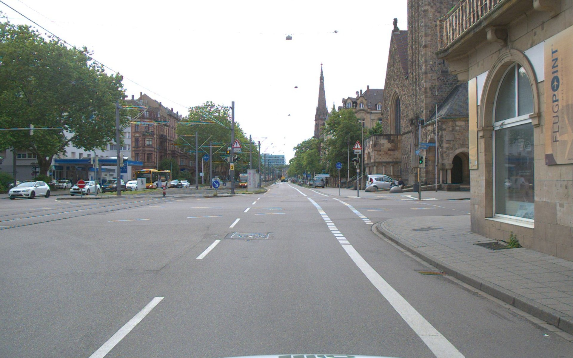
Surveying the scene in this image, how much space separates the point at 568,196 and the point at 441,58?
609 centimetres

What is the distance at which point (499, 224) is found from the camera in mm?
11057

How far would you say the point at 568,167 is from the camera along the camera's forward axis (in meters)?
8.40

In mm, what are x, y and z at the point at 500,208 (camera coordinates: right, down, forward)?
(5073, 754, 11703)

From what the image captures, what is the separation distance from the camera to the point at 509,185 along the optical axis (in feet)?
39.2

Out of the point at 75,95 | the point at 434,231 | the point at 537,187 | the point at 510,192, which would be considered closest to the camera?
the point at 537,187

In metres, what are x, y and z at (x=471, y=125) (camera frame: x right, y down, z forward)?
(4.70, -1.26, 12.52)

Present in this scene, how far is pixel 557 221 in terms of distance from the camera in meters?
8.72

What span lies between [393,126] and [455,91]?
2034 centimetres

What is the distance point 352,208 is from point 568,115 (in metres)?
15.6

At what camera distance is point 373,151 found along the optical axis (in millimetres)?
62764

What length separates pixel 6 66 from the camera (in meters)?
59.7

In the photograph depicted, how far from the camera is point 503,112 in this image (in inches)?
460

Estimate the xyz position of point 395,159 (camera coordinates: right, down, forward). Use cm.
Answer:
(1361, -206, 6279)

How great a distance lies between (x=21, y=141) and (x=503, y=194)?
59.2 meters

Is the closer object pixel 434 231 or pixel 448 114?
pixel 434 231

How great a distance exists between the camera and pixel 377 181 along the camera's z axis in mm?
54797

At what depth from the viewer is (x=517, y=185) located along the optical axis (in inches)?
472

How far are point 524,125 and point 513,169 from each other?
1.99 metres

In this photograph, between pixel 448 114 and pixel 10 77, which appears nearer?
pixel 448 114

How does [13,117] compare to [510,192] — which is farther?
[13,117]

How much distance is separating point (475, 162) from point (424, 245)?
2723mm

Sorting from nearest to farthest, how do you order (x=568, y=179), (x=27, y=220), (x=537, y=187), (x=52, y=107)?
(x=568, y=179)
(x=537, y=187)
(x=27, y=220)
(x=52, y=107)
